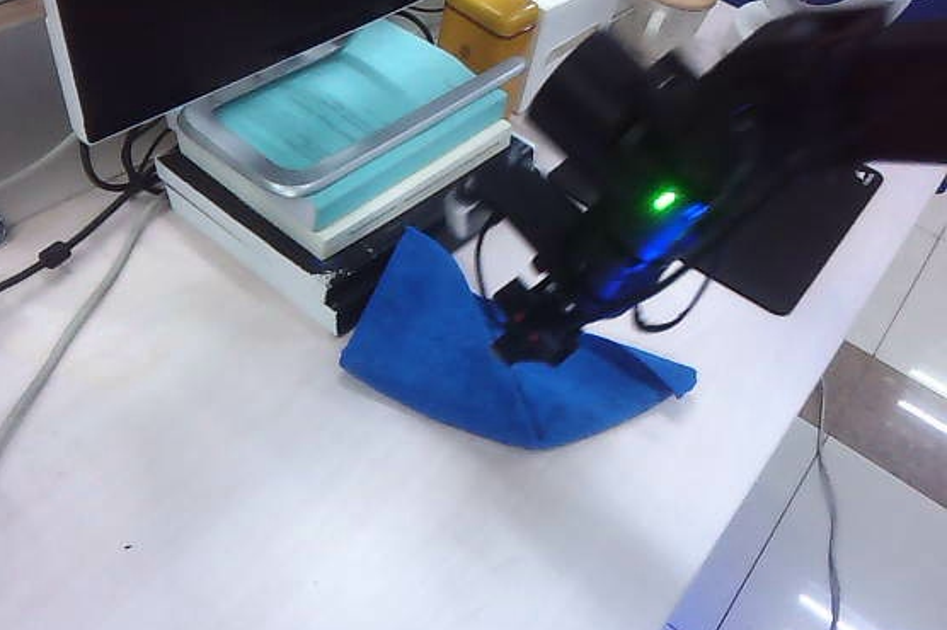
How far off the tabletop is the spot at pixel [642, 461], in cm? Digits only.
0.0
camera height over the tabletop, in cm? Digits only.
48.1
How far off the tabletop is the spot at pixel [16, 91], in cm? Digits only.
11.7
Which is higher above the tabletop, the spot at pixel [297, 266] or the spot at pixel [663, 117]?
spot at pixel [663, 117]
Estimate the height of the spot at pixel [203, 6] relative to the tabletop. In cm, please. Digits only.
23.9
